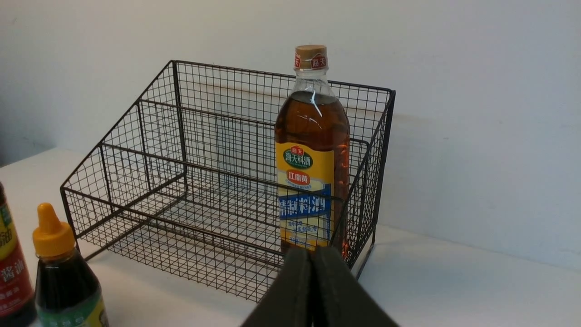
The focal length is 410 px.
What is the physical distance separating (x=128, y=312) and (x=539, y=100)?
570 millimetres

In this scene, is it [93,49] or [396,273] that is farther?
[93,49]

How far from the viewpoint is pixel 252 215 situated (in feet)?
2.31

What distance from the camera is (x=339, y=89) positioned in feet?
2.02

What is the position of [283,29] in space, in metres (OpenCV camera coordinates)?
(-0.023, -0.212, 0.618)

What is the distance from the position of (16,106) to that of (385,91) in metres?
0.87

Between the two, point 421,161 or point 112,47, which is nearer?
point 421,161

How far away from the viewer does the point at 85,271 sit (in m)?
0.41

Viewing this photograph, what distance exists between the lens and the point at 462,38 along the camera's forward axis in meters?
0.53

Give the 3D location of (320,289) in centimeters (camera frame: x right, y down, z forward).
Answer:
(0.5, 2.7, 9.4)

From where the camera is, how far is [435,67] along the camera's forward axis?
0.55 meters

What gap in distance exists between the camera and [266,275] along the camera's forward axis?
1.827ft

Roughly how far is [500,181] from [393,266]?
7.52 inches

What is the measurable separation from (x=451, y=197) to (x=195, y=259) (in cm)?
38.5

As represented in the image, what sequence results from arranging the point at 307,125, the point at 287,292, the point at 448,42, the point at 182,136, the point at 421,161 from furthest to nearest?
the point at 182,136
the point at 421,161
the point at 448,42
the point at 307,125
the point at 287,292

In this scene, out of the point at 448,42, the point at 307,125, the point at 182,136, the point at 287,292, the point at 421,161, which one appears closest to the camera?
the point at 287,292

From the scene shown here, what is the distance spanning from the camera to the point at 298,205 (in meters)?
0.49

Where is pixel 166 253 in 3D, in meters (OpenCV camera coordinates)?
(-0.195, 0.122, 0.607)

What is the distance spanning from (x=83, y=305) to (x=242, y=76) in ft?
1.35

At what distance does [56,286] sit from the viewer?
382mm

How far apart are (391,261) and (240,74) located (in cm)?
37.8

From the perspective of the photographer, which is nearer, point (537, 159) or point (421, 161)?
point (537, 159)

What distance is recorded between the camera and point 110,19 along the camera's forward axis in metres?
0.74
